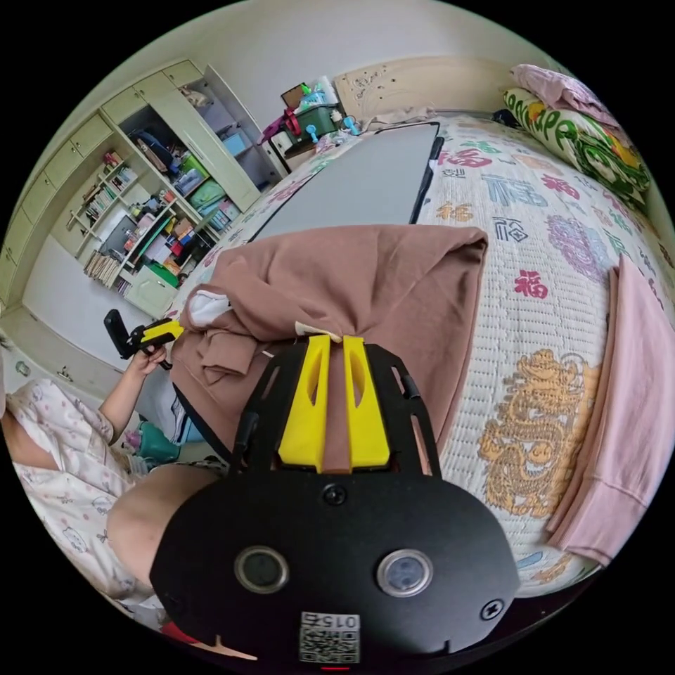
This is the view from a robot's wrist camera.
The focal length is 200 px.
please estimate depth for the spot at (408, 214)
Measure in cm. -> 30.1 cm
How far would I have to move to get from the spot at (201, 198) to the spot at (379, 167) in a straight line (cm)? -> 249.0 cm
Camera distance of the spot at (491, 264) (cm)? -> 22.0 cm
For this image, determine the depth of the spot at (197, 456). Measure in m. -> 0.928 m
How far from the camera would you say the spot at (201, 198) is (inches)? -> 66.7 in
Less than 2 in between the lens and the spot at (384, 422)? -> no
